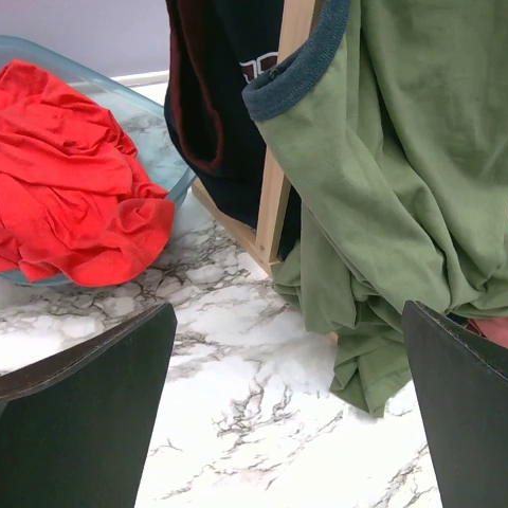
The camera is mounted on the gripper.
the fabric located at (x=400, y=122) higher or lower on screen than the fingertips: Higher.
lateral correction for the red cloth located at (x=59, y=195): Left.
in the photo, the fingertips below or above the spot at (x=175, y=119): Below.
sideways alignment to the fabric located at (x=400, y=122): 7.4cm right.
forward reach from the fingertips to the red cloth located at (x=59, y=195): 25.4cm.
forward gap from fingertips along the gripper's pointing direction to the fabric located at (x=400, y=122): 17.5cm.
